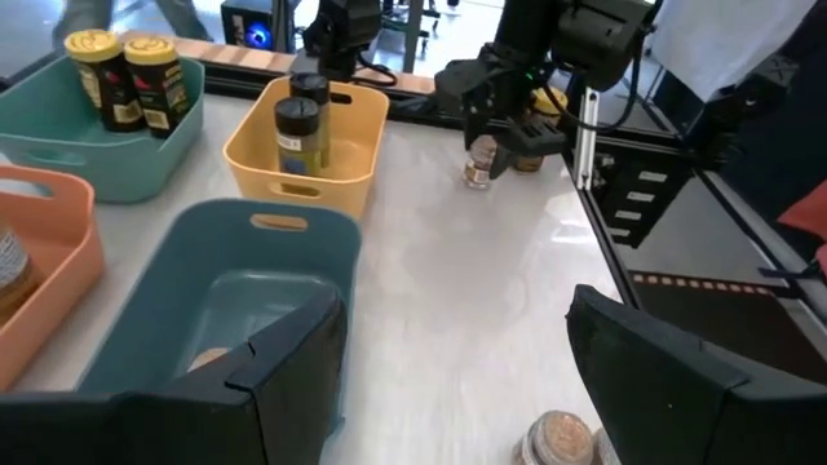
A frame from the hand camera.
Input: how much left or right till im lined up with the orange bin at x=49, y=218
Use meters.
Output: 0.324 metres left.
Input: Do I correct left or right to get aligned with the blue bin at x=237, y=270?
Output: Left.
